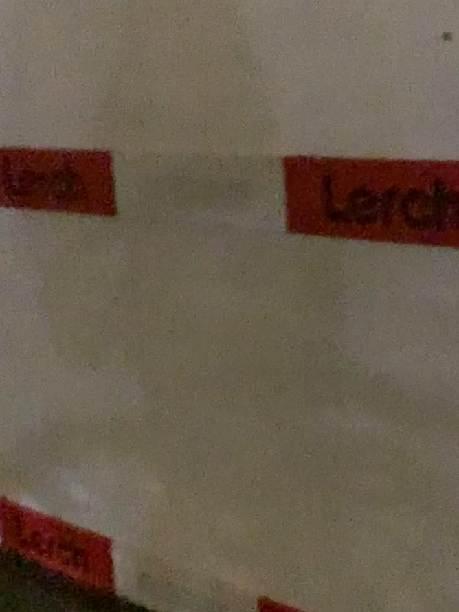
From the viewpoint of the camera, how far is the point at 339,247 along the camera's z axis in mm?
1970

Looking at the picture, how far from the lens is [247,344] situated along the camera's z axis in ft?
7.23

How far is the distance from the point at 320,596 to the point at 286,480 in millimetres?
261

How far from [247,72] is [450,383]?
72cm

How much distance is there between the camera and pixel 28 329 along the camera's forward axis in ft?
8.95

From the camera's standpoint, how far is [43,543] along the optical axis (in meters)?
2.86

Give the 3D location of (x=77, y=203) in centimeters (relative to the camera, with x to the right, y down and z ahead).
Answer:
(-35, -24, 247)

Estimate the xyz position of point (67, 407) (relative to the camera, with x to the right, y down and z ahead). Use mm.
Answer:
(-413, 260, 2695)

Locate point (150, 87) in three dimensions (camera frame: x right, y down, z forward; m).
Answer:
(-0.17, -0.46, 2.22)

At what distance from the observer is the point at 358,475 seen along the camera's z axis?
6.79 feet

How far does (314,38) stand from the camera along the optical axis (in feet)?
6.22

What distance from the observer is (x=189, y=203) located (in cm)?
221

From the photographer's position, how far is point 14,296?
274 cm

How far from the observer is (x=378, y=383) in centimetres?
198
